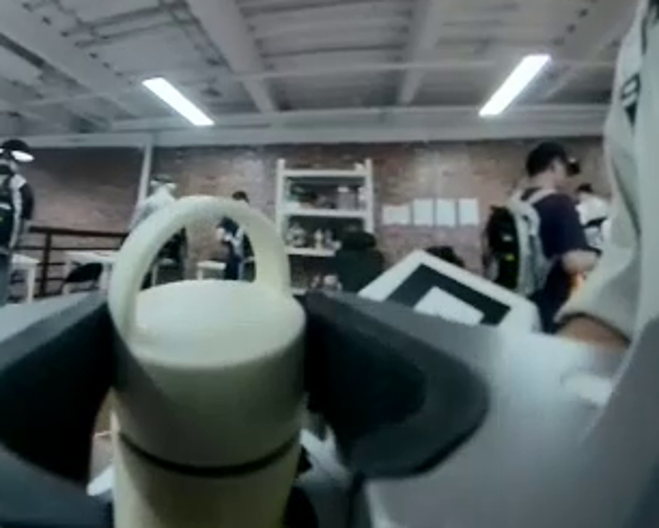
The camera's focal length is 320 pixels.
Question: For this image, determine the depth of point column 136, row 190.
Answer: 3.93 meters.

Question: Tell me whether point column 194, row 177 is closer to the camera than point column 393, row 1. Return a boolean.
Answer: False

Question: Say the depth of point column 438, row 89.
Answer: 3.59 meters.

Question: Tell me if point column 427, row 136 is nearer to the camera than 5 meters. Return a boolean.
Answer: True

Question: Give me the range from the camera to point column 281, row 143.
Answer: 4.02 meters.

